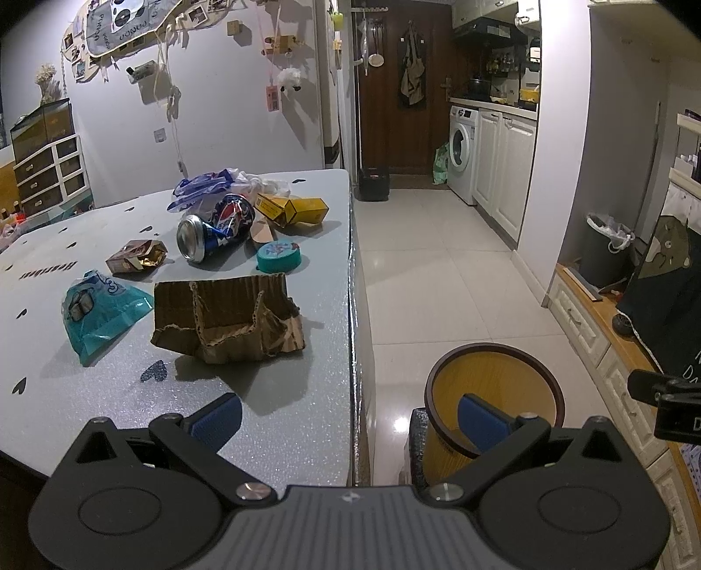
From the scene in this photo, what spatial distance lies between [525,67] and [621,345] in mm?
2315

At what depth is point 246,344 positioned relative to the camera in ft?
0.716

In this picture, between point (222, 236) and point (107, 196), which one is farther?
point (107, 196)

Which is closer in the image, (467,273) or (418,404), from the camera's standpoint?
(418,404)

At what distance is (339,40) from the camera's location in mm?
1195

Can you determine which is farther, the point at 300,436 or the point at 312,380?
the point at 312,380

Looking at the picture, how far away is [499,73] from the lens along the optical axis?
84.69 inches

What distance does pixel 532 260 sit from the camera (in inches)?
61.75

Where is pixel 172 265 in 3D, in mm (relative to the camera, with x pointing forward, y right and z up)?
(377, -229, 70)

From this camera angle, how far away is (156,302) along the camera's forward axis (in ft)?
0.776

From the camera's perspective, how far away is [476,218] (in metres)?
2.318

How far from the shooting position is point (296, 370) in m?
0.235

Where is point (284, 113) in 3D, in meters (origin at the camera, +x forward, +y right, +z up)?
(1.017, -0.242, 0.760)

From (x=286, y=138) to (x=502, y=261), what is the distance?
141.2 cm

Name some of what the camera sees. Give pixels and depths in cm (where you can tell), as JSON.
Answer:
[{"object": "blue-white bag", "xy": [206, 184], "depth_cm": 42.6}, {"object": "teal lid", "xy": [279, 257], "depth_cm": 33.6}, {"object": "grey table", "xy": [285, 395], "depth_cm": 21.7}, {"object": "yellow box", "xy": [294, 208], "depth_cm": 39.1}, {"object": "yellow bin", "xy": [495, 395]}, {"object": "teal wrapper", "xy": [101, 311], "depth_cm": 25.8}]

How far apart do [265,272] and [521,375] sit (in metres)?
0.504

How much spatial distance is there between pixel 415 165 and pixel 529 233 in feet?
6.075

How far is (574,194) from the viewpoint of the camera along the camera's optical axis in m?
1.097
